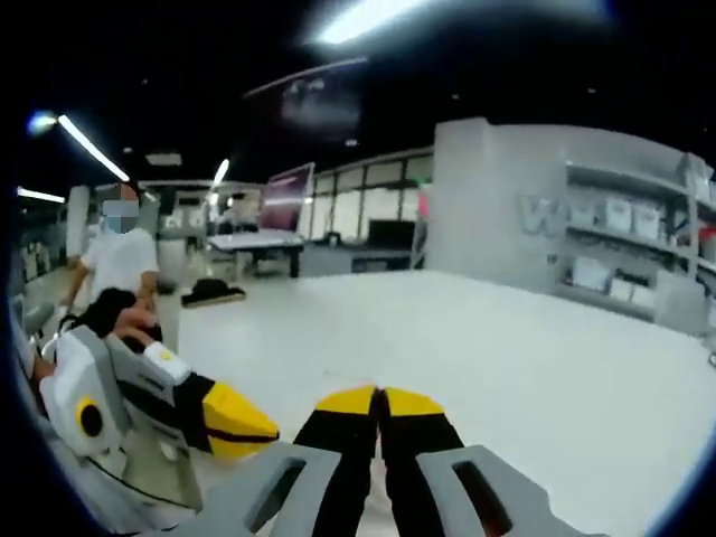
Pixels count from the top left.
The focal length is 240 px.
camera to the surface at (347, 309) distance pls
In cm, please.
52.9 cm
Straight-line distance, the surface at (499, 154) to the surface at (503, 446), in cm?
304.1 cm
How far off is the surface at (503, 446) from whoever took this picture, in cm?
15.5 cm
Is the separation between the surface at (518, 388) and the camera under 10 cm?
no
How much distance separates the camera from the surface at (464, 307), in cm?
63.6 cm
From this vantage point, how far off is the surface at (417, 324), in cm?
47.3 cm
